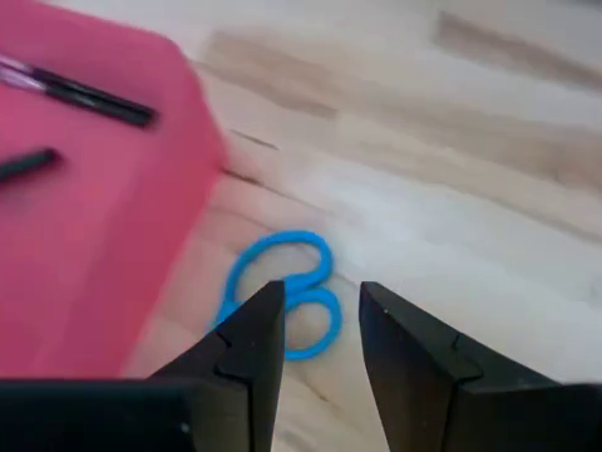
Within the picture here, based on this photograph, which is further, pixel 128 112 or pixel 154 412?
pixel 128 112

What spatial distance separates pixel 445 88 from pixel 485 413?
0.178m

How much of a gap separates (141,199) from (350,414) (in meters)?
0.124

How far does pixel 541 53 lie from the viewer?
0.193m

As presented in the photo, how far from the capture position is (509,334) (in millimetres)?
168

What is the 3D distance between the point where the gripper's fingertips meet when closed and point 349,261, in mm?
80

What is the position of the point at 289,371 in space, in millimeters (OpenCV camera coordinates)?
(-6, 65, 182)

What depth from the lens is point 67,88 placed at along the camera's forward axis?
24.1 centimetres

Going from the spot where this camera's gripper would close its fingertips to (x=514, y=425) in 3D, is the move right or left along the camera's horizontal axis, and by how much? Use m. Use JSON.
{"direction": "right", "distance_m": 0.018}

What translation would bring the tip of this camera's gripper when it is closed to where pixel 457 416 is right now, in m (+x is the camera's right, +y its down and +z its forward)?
(0.016, 0.008, -0.052)

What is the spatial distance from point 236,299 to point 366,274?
0.207ft

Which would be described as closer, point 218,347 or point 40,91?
point 218,347

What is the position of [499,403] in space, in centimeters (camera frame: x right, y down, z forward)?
(2.3, 2.1, 4.8)

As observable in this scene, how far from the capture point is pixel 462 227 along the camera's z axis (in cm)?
18.2

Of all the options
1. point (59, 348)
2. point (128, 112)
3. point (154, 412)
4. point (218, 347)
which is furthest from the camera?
point (128, 112)

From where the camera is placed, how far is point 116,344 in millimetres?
181

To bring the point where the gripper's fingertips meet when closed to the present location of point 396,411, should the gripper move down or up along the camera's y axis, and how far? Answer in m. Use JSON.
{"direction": "down", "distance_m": 0.017}

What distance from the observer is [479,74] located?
0.196 m

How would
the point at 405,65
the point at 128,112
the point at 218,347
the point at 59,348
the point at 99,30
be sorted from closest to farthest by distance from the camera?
the point at 218,347, the point at 59,348, the point at 99,30, the point at 405,65, the point at 128,112

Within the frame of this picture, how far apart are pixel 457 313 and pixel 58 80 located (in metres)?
0.257

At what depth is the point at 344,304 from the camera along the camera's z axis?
0.184 meters

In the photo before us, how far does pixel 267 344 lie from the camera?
0.072 metres

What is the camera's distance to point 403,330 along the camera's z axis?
75 mm

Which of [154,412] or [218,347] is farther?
[218,347]

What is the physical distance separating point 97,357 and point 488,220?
17.9 cm

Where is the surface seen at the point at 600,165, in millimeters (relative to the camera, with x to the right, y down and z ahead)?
(126, -26, 176)

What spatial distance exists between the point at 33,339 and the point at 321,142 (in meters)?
0.186
